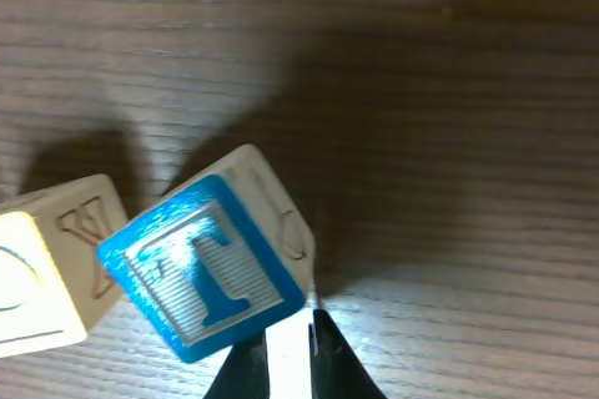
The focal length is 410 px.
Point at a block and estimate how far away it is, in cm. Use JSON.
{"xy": [209, 259], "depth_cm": 7.2}
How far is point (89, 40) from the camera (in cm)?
9.4
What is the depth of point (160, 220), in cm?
7.1
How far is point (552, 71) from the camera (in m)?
0.09
